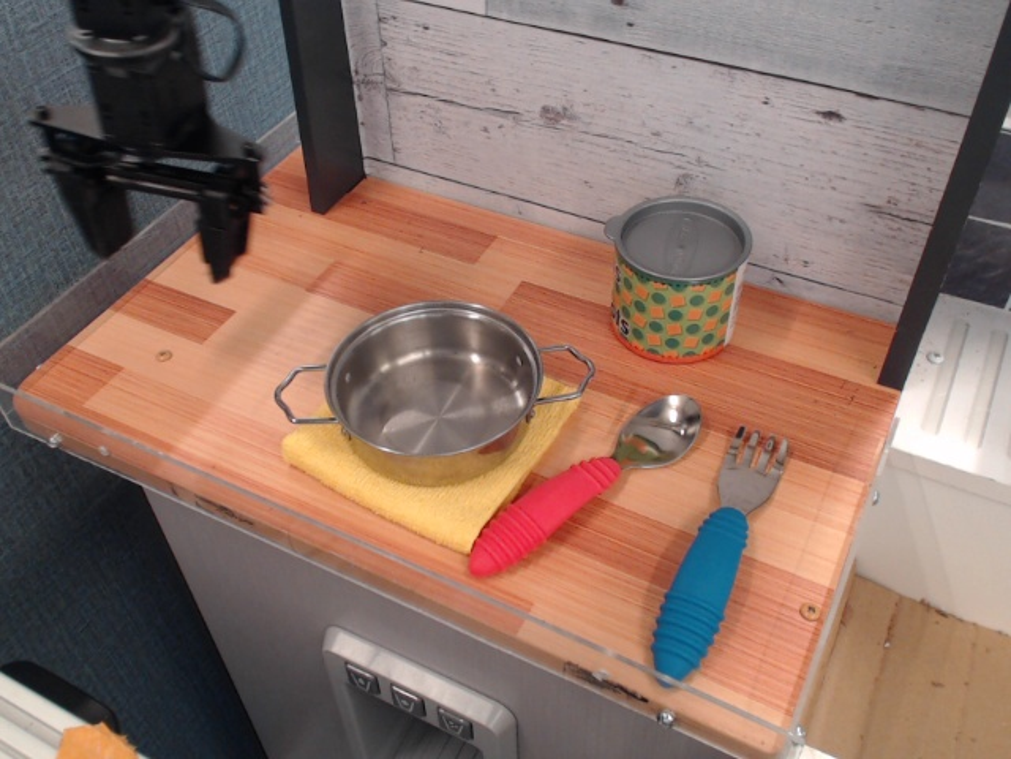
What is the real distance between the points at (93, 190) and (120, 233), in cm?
3.4
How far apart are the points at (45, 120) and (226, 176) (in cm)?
8.0
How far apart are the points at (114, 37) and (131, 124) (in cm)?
3.7
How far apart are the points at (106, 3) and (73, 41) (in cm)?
2.3
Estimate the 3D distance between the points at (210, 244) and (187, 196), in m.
0.022
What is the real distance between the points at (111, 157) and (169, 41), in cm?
7.5
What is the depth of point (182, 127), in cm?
40.8
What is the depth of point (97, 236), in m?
0.436
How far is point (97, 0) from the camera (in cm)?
35.4
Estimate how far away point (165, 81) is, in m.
0.385
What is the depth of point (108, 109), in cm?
38.8
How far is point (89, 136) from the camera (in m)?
0.402
